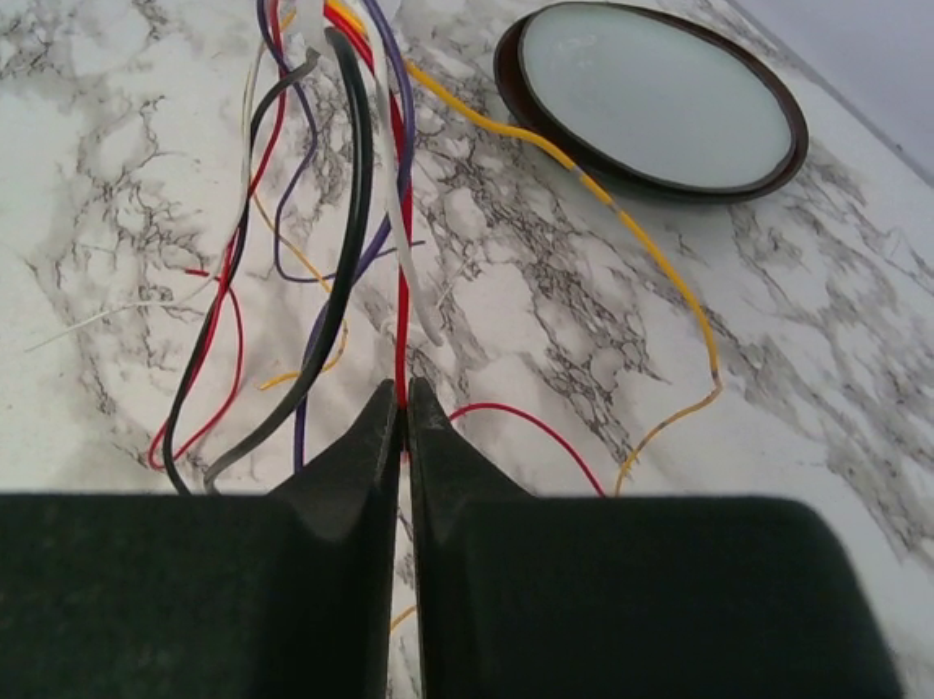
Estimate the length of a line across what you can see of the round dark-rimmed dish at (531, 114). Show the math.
Physical size ≈ 20.1 cm
Edge pixels: (512, 26), (790, 178)
Apparent size = √((790 - 512)² + (178 - 26)²) = 317 px
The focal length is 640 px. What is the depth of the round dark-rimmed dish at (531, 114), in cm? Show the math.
Distance from the camera = focal length × physical size / apparent size = 640 × 20.1 / 317 = 40.6 cm
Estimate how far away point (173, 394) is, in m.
0.275
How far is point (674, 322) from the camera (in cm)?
33.2
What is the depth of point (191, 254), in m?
0.319
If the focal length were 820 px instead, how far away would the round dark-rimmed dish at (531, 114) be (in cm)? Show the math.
Distance from the camera = focal length × physical size / apparent size = 820 × 20.1 / 317 = 52.0 cm
